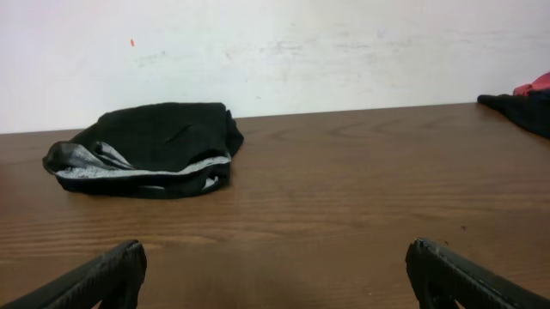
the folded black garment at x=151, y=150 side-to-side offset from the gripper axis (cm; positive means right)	-19.0
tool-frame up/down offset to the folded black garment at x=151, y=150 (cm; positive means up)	-10.6
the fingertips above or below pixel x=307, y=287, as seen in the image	above
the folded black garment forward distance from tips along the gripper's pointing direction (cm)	30.7
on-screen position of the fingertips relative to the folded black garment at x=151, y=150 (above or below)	below
